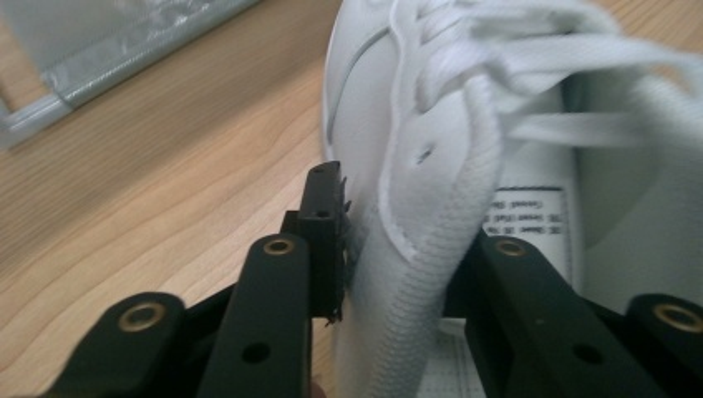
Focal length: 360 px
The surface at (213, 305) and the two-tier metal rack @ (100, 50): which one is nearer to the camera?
The surface at (213, 305).
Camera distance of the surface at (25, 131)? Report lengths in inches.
6.8 in.
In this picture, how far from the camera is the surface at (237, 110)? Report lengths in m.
0.181 m.
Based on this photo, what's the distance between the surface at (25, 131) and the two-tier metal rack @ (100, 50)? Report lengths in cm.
5.4 cm.
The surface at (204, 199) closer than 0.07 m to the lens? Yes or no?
No.
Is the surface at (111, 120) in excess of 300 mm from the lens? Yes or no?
No.
